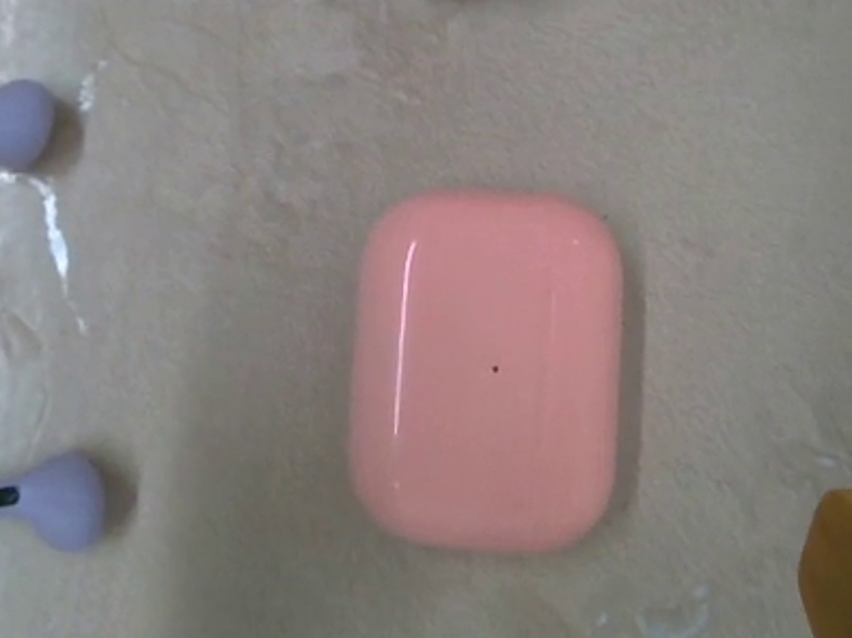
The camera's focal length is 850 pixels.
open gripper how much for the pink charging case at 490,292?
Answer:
4.4 centimeters
